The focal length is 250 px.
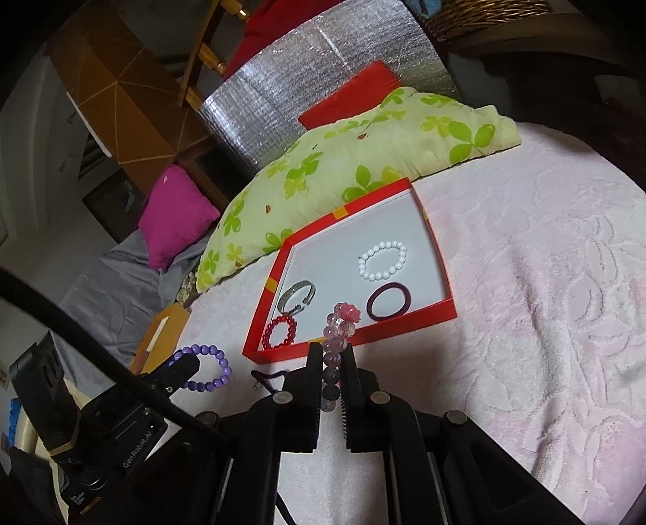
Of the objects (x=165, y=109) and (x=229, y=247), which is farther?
(x=165, y=109)

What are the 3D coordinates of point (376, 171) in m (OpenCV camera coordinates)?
(0.088, -0.203, 0.409)

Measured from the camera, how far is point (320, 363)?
104 millimetres

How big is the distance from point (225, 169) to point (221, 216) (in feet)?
0.906

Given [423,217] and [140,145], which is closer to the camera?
[423,217]

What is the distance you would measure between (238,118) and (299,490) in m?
1.218

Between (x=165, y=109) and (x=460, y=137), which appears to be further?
(x=165, y=109)

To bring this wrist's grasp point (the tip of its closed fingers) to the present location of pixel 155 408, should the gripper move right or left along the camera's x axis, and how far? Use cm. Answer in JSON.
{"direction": "left", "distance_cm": 4.2}

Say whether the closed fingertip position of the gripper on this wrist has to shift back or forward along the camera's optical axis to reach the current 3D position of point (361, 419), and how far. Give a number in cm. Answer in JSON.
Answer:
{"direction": "back", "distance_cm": 5.8}

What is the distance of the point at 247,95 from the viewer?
0.780m

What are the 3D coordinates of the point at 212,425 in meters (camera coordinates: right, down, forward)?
(-0.036, 0.044, 0.063)

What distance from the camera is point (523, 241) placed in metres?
0.206

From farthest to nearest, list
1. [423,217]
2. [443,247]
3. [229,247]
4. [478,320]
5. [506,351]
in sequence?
[229,247]
[423,217]
[443,247]
[478,320]
[506,351]

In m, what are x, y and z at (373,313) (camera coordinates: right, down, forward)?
(0.049, 0.031, 0.264)

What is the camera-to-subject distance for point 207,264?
66.2 cm

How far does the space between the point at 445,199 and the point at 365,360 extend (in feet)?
0.855

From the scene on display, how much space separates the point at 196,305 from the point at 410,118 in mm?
740

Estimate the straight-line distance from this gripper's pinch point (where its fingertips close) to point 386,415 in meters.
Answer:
0.063

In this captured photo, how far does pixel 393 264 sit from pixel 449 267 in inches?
2.76

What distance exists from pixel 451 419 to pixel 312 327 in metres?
0.250

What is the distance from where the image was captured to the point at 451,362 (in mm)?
182

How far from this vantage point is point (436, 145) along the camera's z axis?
35.2cm

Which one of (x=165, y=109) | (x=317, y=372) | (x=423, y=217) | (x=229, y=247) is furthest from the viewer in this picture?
(x=165, y=109)

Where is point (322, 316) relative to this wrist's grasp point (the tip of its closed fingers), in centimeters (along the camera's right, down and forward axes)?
(-0.7, 0.4, 17.9)

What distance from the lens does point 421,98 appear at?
0.451 metres

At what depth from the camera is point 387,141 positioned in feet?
1.246

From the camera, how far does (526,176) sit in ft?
0.832
